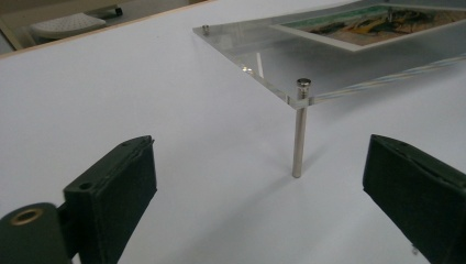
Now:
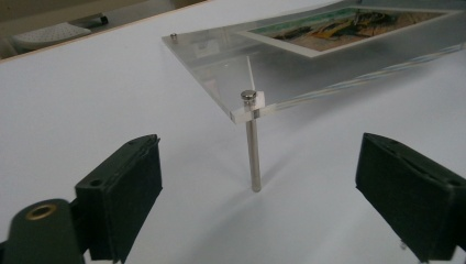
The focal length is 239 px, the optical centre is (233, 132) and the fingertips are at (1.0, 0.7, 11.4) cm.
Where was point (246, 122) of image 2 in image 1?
[297, 110]
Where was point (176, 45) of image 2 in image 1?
[207, 36]
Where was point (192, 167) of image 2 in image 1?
[233, 153]
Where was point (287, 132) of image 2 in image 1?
[325, 123]
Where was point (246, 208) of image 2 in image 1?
[285, 193]
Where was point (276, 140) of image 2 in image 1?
[315, 130]
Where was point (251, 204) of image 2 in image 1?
[290, 189]
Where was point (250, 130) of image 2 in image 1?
[299, 117]
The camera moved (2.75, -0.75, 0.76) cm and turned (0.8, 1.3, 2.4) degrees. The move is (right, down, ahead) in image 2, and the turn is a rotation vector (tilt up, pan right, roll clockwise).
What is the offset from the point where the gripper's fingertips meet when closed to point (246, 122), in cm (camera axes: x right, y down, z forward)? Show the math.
In image 1: (297, 110)
Lens distortion: small
Corrected for the turn = (297, 110) rotated by (-0.8, -1.3, -2.4) degrees = (290, 111)
Shift in x = 290 - 246 = 44 px
Pixels from centre = 290 - 233 = 57 px
Depth = (focal length × move right - pixels from centre × move ahead) / shift = (239 × 2.75 - 57 × 0.76) / 44 = (657.25 - 43.32) / 44 = 613.93 / 44 = 14.0 cm
Right of the camera = (x - centre x) × depth / focal length = (246 - 233) × 14.0 / 239 = 0.8 cm
Down from the camera = (y - centre y) × depth / focal length = (122 - 132) × 14.0 / 239 = -0.6 cm
Offset = (right, down, depth) - fingertips = (0.8, -0.6, 14.0) - (1.0, 0.7, 11.4) = (-0.2, -1.3, 2.6) cm
Between the fingers? no
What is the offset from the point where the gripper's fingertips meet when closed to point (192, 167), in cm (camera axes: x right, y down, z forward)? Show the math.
In image 1: (233, 153)
Lens distortion: small
Corrected for the turn = (233, 153) rotated by (-0.8, -1.3, -2.4) degrees = (229, 156)
Shift in x = 229 - 192 = 37 px
Pixels from centre = 229 - 233 = -4 px
Depth = (focal length × move right - pixels from centre × move ahead) / shift = (239 × 2.75 - (-4) × 0.76) / 37 = (657.25 - (-3.04)) / 37 = 660.29 / 37 = 17.8 cm
Right of the camera = (x - centre x) × depth / focal length = (192 - 233) × 17.8 / 239 = -3.1 cm
Down from the camera = (y - centre y) × depth / focal length = (167 - 132) × 17.8 / 239 = 2.6 cm
Offset = (right, down, depth) - fingertips = (-3.1, 2.6, 17.8) - (1.0, 0.7, 11.4) = (-4.1, 1.9, 6.4) cm
Between the fingers? no
